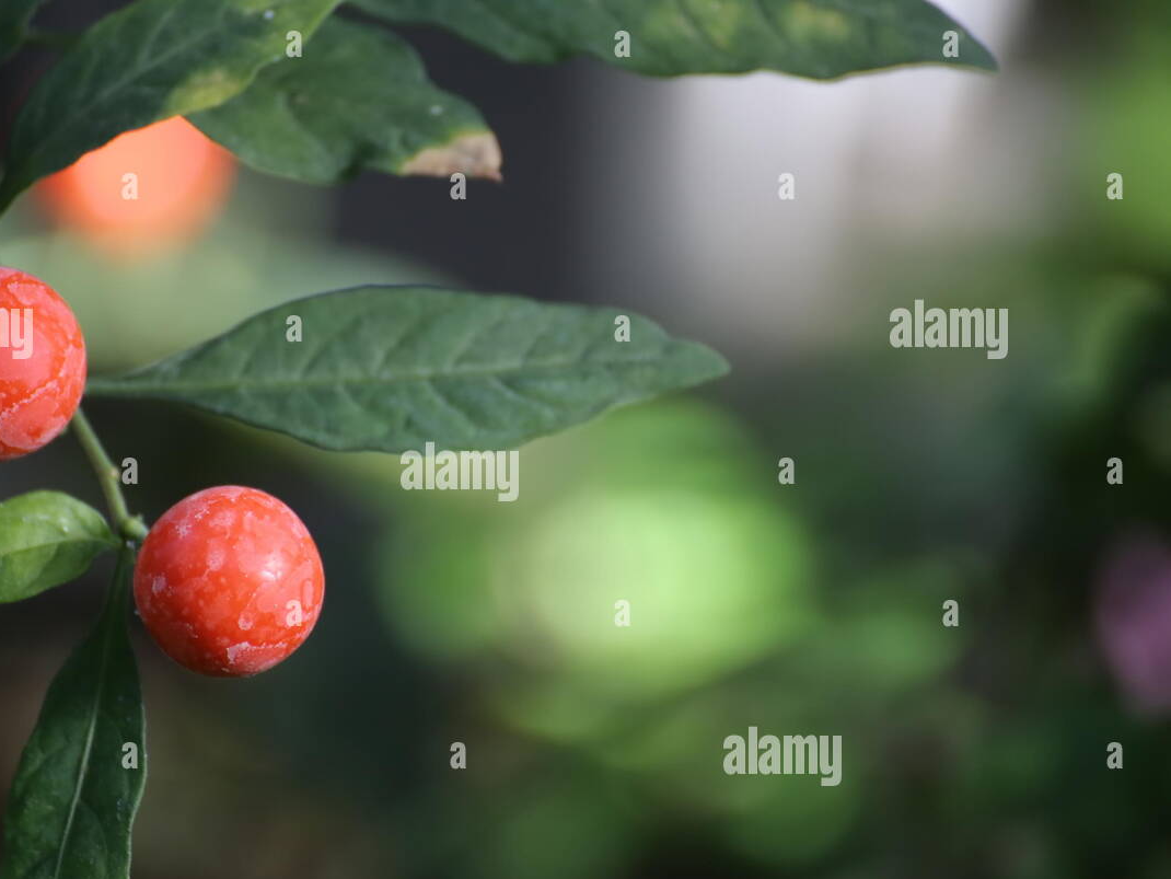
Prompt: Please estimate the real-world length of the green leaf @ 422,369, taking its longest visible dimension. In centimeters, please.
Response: It measures roughly 4.8 centimeters.

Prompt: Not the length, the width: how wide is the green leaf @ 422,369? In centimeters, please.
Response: 1.2 centimeters

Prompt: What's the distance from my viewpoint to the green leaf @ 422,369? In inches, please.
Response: Estimated at 6.3 inches.

